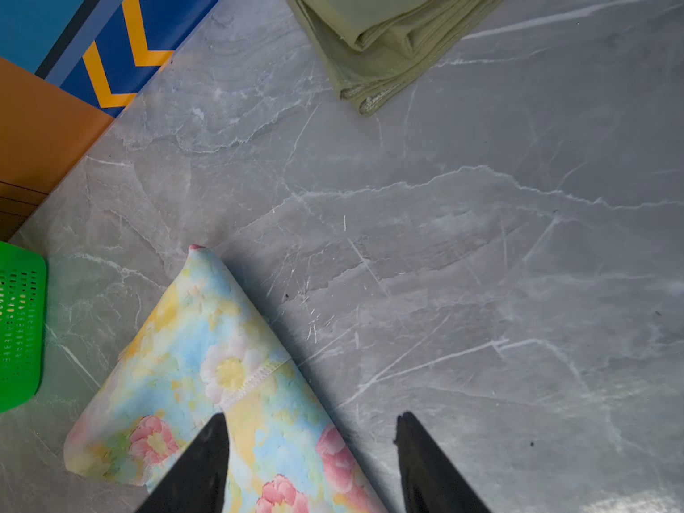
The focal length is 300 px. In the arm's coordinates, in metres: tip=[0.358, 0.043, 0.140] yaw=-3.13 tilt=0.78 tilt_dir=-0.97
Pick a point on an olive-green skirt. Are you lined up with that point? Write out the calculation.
Olive-green skirt: pixel (381, 42)
Spot straight below the gripper: (399, 362)
Offset right in the picture ≈ 0.002 m
Offset up in the picture ≈ 0.214 m
Picture right, in the arm's axes = (cos(yaw), sin(yaw)) = (cos(-3.13), sin(-3.13)) = (-1.000, -0.012)
Picture up, in the arm's axes = (-sin(yaw), cos(yaw)) = (0.012, -1.000)
Move = offset right × picture right + offset up × picture up = 0.002 × (-1.000, -0.012) + 0.214 × (0.012, -1.000) = (0.001, -0.214) m
Goal = tip + move = (0.358, 0.043) + (0.001, -0.214) = (0.359, -0.171) m
Distance to move = √(0.001² + (-0.214)²) = 0.214 m
Lined up (within 0.02 m)? 0.214 ≥ 0.02, so no
